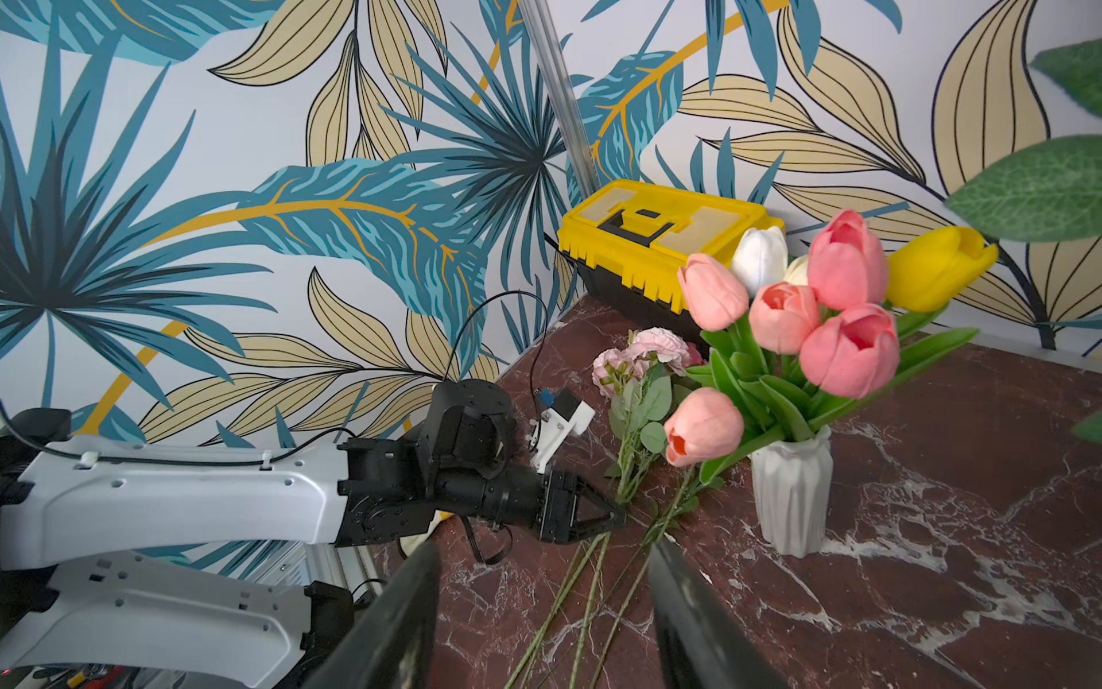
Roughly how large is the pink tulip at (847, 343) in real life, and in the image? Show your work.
True span ≈ 3.8 cm
Endpoints: (832, 317), (875, 391)
Apparent span = √((875 − 832)² + (391 − 317)²) = 86 px
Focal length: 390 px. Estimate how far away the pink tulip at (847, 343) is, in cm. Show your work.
Depth = focal length × true span ÷ apparent span = 390 × 3.8 ÷ 86 = 17.2 cm
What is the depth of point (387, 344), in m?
0.686
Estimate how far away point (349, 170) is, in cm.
57.5
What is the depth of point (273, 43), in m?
0.484
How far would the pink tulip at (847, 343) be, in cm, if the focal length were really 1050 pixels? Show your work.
Depth = focal length × true span ÷ apparent span = 1050 × 3.8 ÷ 86 = 46.4 cm
